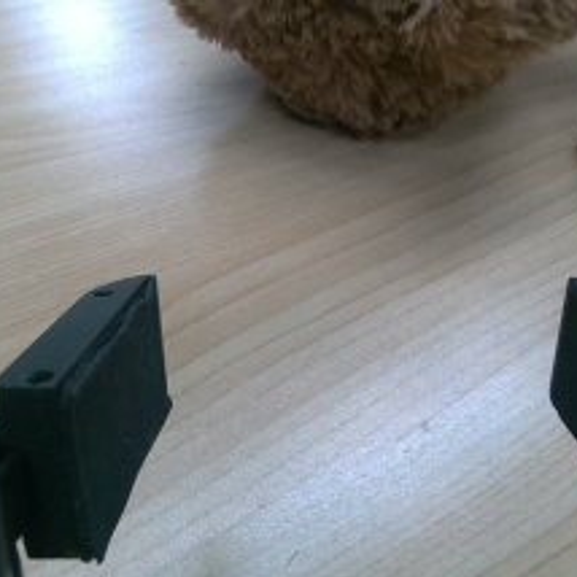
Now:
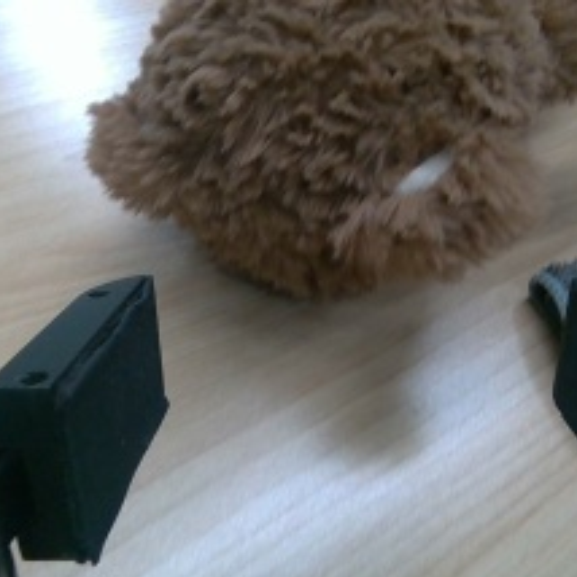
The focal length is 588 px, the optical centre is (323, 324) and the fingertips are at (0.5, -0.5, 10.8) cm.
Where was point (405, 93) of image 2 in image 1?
out of view
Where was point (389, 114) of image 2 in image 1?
out of view
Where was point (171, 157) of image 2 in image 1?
out of view
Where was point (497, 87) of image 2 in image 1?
out of view
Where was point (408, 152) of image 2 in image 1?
out of view
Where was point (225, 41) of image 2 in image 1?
out of view
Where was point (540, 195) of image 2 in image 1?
out of view
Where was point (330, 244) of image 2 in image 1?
[401, 34]
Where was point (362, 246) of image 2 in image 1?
[433, 31]
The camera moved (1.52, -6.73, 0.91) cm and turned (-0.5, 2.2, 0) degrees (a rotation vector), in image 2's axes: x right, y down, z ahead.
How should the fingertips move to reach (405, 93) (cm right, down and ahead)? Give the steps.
Same point in image 1: out of view, so can't triangulate
Depth by eye ≈ 15.9 cm
Right of the camera = (x - centre x) * depth / focal length = (405 - 323) * 15.9 / 588 = 2.2 cm
Down from the camera = (y - centre y) * depth / focal length = (93 - 324) * 15.9 / 588 = -6.2 cm
Offset = (right, down, depth) - fingertips = (2.2, -6.2, 15.9) - (0.5, -0.5, 10.8) = (1.7, -5.7, 5.1) cm
Would the fingertips close on that exact spot? no
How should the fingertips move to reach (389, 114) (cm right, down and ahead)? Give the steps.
Same point in image 1: out of view, so can't triangulate
Depth by eye ≈ 15.9 cm
Right of the camera = (x - centre x) * depth / focal length = (389 - 323) * 15.9 / 588 = 1.8 cm
Down from the camera = (y - centre y) * depth / focal length = (114 - 324) * 15.9 / 588 = -5.7 cm
Offset = (right, down, depth) - fingertips = (1.8, -5.7, 15.9) - (0.5, -0.5, 10.8) = (1.3, -5.2, 5.1) cm
Would the fingertips close on that exact spot? no
